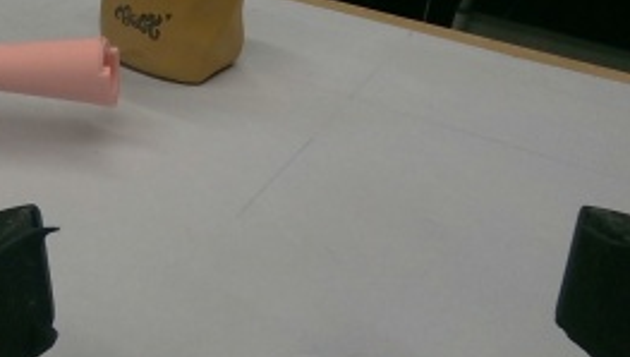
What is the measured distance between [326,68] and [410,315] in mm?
203

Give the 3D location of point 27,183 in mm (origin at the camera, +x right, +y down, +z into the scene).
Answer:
(-117, 2, 201)

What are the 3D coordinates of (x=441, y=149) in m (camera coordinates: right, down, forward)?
(0.064, -0.014, 0.277)

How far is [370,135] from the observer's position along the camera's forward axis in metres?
0.28

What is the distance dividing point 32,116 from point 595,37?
5.380 ft

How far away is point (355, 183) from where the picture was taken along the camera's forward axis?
0.24m

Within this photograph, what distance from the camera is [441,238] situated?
21.7 cm

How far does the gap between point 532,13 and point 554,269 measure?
156.2 cm

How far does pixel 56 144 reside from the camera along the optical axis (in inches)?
8.90

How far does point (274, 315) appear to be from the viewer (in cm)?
16.8

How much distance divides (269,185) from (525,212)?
0.377 ft

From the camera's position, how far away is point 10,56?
20.8cm

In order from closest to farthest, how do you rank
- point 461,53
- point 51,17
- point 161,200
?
point 161,200
point 51,17
point 461,53

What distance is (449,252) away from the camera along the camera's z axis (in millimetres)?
210

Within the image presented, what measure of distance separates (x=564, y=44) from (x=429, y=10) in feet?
1.29

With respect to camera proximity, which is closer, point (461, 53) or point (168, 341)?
point (168, 341)

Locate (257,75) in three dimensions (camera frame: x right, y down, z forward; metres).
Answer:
(-0.036, -0.062, 0.319)

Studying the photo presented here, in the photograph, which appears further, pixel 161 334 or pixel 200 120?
pixel 200 120

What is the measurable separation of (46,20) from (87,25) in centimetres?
2.9

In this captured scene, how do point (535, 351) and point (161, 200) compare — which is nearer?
point (535, 351)

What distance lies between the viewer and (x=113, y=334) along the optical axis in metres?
0.15

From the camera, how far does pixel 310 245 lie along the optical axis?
199 mm

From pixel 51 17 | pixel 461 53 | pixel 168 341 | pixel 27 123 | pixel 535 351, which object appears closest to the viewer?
pixel 168 341
